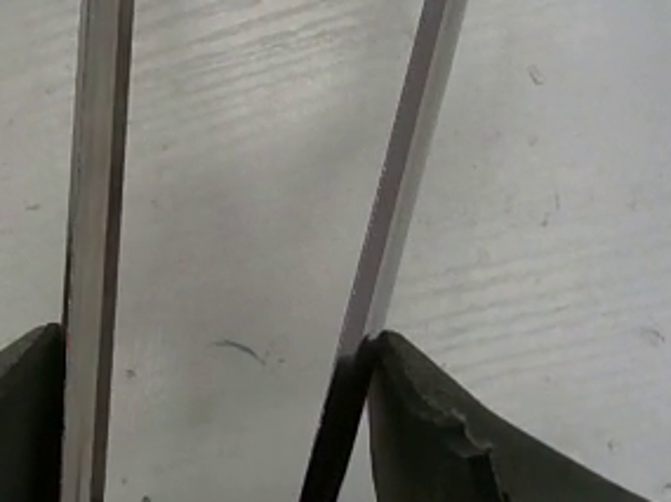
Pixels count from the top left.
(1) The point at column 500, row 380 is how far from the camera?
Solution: Somewhere near 22.2cm.
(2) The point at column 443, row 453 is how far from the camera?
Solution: Somewhere near 9.5cm.
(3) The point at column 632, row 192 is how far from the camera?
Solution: Somewhere near 21.7cm.
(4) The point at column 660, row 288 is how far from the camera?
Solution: Somewhere near 22.0cm.
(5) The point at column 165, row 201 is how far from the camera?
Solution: Somewhere near 21.1cm.
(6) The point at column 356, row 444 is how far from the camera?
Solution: Somewhere near 22.3cm.
